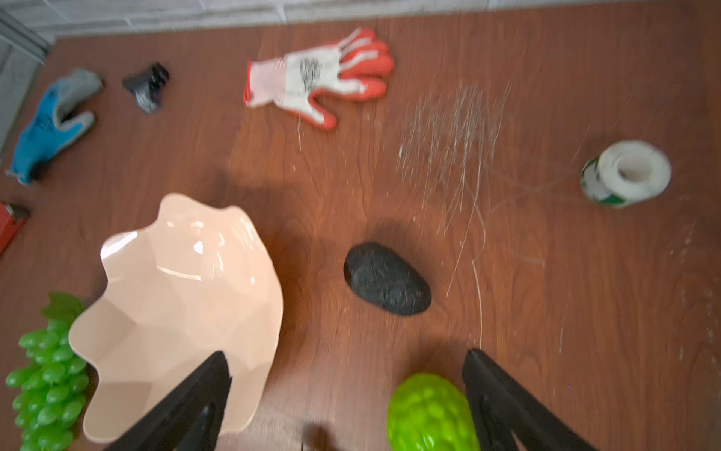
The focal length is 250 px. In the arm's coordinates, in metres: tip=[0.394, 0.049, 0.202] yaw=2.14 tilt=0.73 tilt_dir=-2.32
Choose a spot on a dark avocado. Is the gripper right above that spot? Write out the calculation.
Dark avocado: at (386, 279)
Spot straight below the gripper: (389, 316)
Offset right in the image ~ 0.002 m
Offset up in the image ~ 0.034 m
Image right, in the arm's axes = (cos(yaw), sin(yaw)) = (cos(2.14), sin(2.14)) = (-0.539, 0.842)
Image up, in the arm's axes = (-sin(yaw), cos(yaw)) = (-0.842, -0.539)
Move = offset right * image right + offset up * image up = 0.002 * (-0.539, 0.842) + 0.034 * (-0.842, -0.539) = (-0.030, -0.017) m
Goal = tip + move = (0.394, 0.049) + (-0.030, -0.017) = (0.364, 0.032) m
Distance to move = sqrt((-0.030)**2 + (-0.017)**2) = 0.034 m
Lined up (within 0.02 m)? 0.034 >= 0.02, so no
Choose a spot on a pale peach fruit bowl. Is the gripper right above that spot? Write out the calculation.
Pale peach fruit bowl: at (176, 312)
Spot straight below the gripper: (389, 316)
Offset right in the image ~ -0.272 m
Offset up in the image ~ -0.004 m
Image right, in the arm's axes = (cos(yaw), sin(yaw)) = (cos(2.14), sin(2.14)) = (-0.539, 0.842)
Image up, in the arm's axes = (-sin(yaw), cos(yaw)) = (-0.842, -0.539)
Move = offset right * image right + offset up * image up = -0.272 * (-0.539, 0.842) + (-0.004) * (-0.842, -0.539) = (0.150, -0.227) m
Goal = tip + move = (0.394, 0.049) + (0.150, -0.227) = (0.544, -0.178) m
Distance to move = sqrt(0.150**2 + (-0.227)**2) = 0.272 m
Lined up (within 0.02 m)? 0.272 >= 0.02, so no
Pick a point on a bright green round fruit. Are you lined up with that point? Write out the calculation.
Bright green round fruit: at (429, 413)
Spot straight below the gripper: (389, 316)
Offset right in the image ~ 0.034 m
Offset up in the image ~ -0.061 m
Image right, in the arm's axes = (cos(yaw), sin(yaw)) = (cos(2.14), sin(2.14)) = (-0.539, 0.842)
Image up, in the arm's axes = (-sin(yaw), cos(yaw)) = (-0.842, -0.539)
Move = offset right * image right + offset up * image up = 0.034 * (-0.539, 0.842) + (-0.061) * (-0.842, -0.539) = (0.033, 0.062) m
Goal = tip + move = (0.394, 0.049) + (0.033, 0.062) = (0.427, 0.111) m
Distance to move = sqrt(0.033**2 + 0.062**2) = 0.070 m
Lined up (within 0.02 m)? 0.070 >= 0.02, so no
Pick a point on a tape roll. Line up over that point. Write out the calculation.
Tape roll: at (623, 171)
Spot straight below the gripper: (389, 316)
Offset right in the image ~ 0.219 m
Offset up in the image ~ 0.127 m
Image right, in the arm's axes = (cos(yaw), sin(yaw)) = (cos(2.14), sin(2.14)) = (-0.539, 0.842)
Image up, in the arm's axes = (-sin(yaw), cos(yaw)) = (-0.842, -0.539)
Move = offset right * image right + offset up * image up = 0.219 * (-0.539, 0.842) + 0.127 * (-0.842, -0.539) = (-0.225, 0.116) m
Goal = tip + move = (0.394, 0.049) + (-0.225, 0.116) = (0.169, 0.165) m
Distance to move = sqrt((-0.225)**2 + 0.116**2) = 0.253 m
Lined up already (within 0.02 m)? 0.253 >= 0.02, so no
